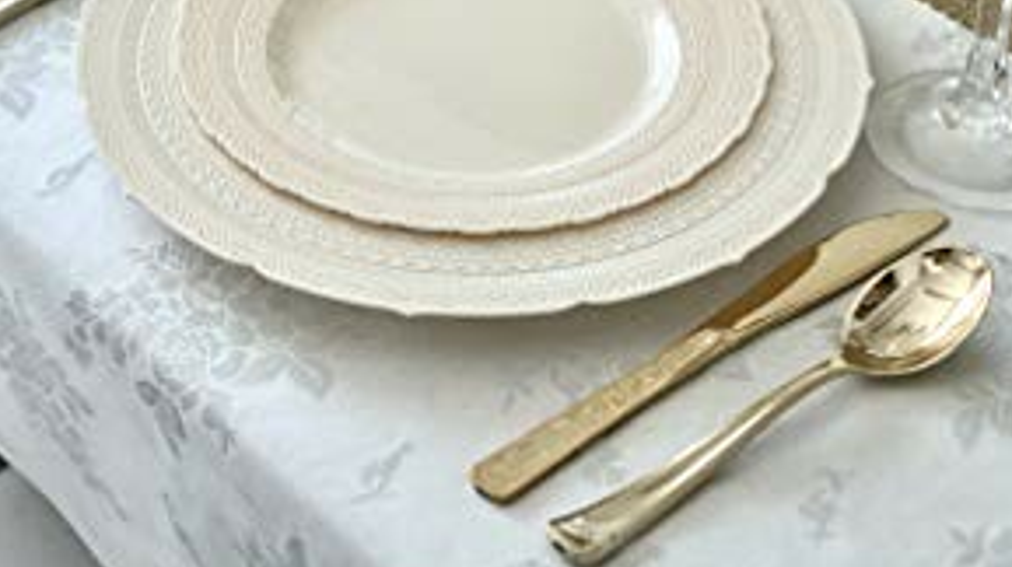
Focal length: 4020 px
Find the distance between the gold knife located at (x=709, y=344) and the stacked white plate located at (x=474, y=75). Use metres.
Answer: ~0.14 meters.
